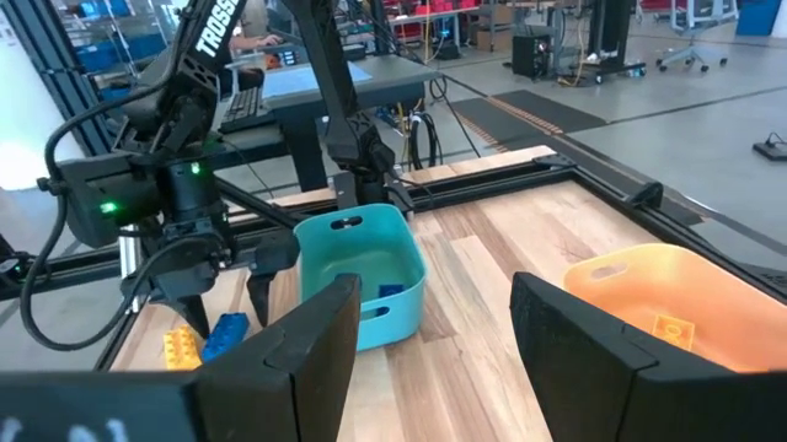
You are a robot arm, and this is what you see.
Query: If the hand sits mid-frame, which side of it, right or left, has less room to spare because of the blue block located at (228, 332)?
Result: Left
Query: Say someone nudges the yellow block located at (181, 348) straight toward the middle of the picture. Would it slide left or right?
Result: Right
